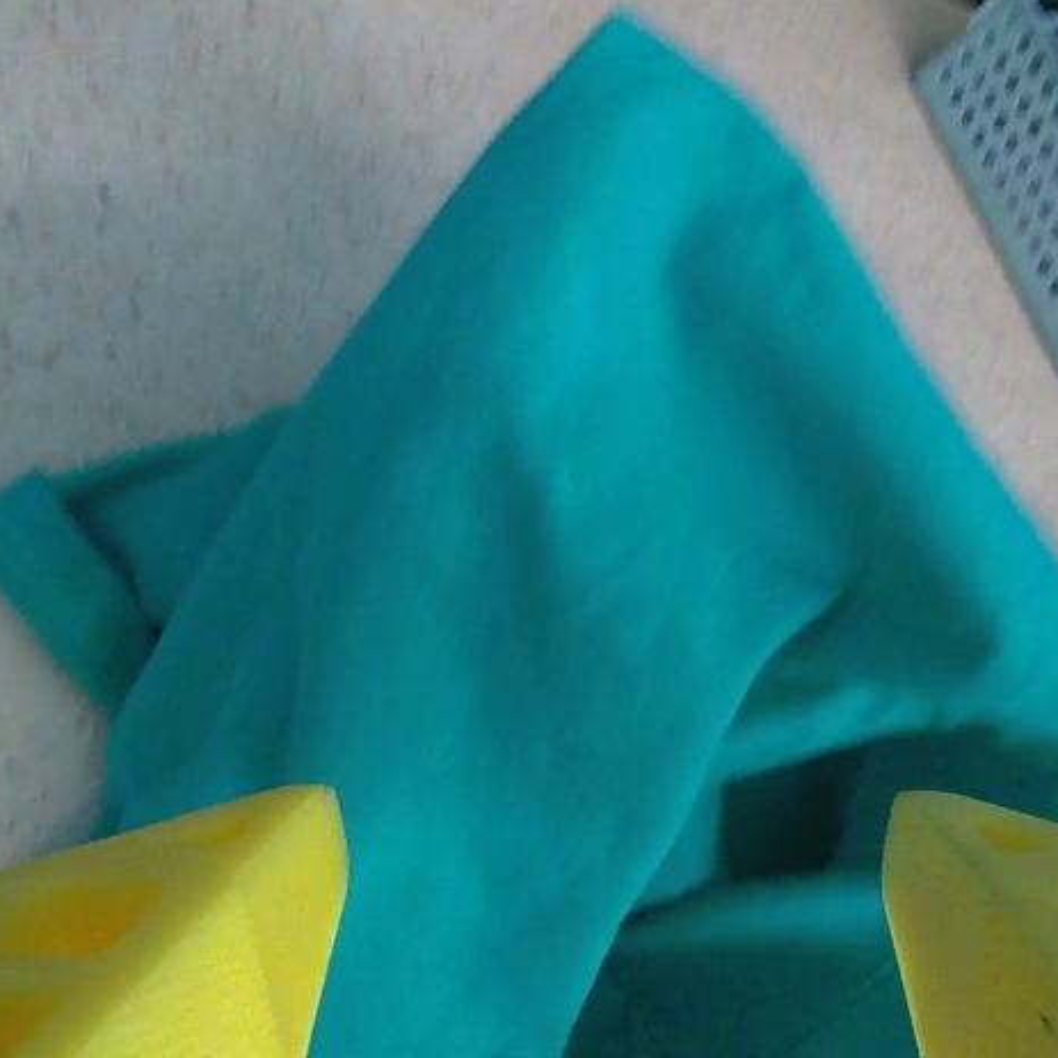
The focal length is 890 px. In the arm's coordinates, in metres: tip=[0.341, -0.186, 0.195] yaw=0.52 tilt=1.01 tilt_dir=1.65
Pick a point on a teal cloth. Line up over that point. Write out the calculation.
Teal cloth: at (624, 567)
Going straight down, the gripper lands at: (363, 851)
Gap right in the picture ≈ 0.028 m
Gap up in the picture ≈ 0.046 m
Picture right, in the arm's axes = (cos(yaw), sin(yaw)) = (cos(0.52), sin(0.52)) = (0.868, 0.497)
Picture up, in the arm's axes = (-sin(yaw), cos(yaw)) = (-0.497, 0.868)
Move = gap right · picture right + gap up · picture up = 0.028 · (0.868, 0.497) + 0.046 · (-0.497, 0.868) = (0.001, 0.054) m
Goal = tip + move = (0.341, -0.186) + (0.001, 0.054) = (0.342, -0.132) m
Distance to move = √(0.001² + 0.054²) = 0.054 m
Lined up before the move (within 0.02 m)? 0.054 ≥ 0.02, so no
